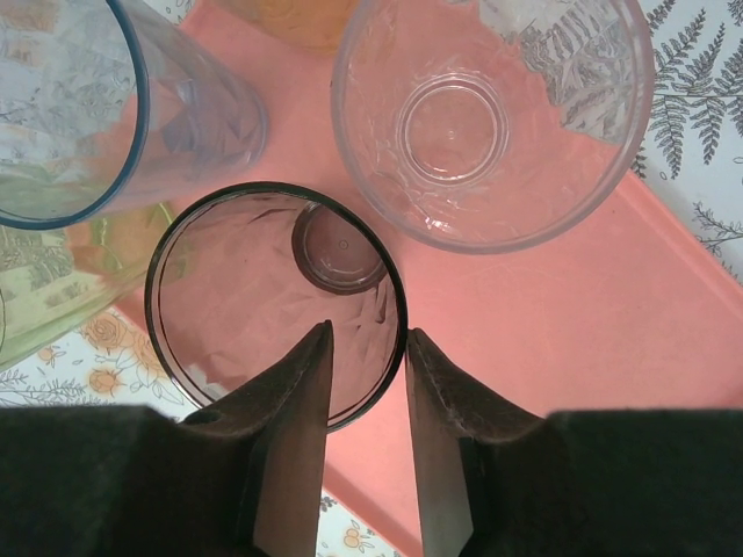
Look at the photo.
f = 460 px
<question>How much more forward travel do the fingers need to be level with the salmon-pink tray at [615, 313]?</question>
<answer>76 millimetres</answer>
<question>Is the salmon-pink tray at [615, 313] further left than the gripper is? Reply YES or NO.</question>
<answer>NO</answer>
